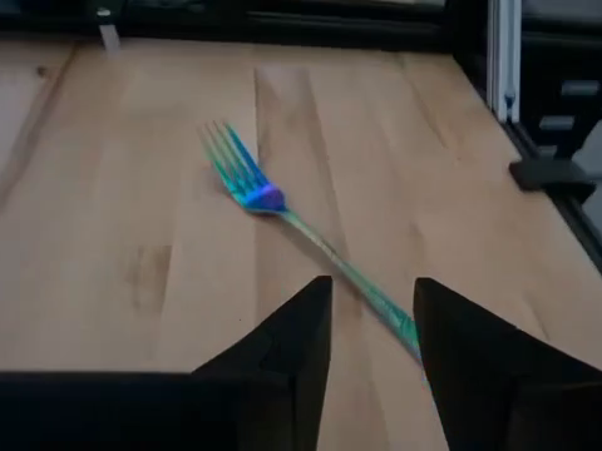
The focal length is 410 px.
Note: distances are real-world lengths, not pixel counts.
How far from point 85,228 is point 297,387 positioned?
0.199m

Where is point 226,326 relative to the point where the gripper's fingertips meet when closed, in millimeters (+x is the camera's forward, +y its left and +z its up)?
(84, 56, -27)

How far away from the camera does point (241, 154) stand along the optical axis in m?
0.269

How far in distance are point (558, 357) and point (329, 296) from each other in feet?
0.155

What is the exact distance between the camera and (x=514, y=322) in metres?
0.199

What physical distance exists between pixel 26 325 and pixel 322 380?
0.523 ft

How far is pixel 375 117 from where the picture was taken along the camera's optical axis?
0.311 m

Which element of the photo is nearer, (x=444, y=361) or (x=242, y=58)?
(x=444, y=361)

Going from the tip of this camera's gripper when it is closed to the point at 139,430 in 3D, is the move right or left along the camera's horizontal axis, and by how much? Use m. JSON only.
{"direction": "left", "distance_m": 0.036}

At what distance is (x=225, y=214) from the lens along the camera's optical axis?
0.236 metres

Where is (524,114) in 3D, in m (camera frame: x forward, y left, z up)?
(0.428, -0.250, 0.124)

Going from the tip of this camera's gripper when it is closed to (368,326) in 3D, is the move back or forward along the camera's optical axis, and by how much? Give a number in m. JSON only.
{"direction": "forward", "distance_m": 0.087}

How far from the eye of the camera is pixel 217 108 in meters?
0.303

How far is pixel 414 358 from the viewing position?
185 mm

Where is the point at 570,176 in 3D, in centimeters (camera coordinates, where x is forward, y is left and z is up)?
(26.6, -18.9, 3.5)

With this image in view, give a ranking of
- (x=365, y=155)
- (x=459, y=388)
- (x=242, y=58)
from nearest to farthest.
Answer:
(x=459, y=388) → (x=365, y=155) → (x=242, y=58)

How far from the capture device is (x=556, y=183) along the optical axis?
0.864ft

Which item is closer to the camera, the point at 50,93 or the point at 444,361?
the point at 444,361

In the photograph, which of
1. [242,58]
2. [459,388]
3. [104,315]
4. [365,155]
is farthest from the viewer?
[242,58]

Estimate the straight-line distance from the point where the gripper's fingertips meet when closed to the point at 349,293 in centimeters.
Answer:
10.0

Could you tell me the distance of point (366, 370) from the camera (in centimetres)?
18.1

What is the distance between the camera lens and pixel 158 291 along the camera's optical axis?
0.664ft

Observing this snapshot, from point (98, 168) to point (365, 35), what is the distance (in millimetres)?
261

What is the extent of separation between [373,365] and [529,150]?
0.715 feet

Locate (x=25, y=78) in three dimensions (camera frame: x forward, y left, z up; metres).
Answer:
(0.309, 0.194, 0.104)

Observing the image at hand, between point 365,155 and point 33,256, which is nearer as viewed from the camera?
point 33,256
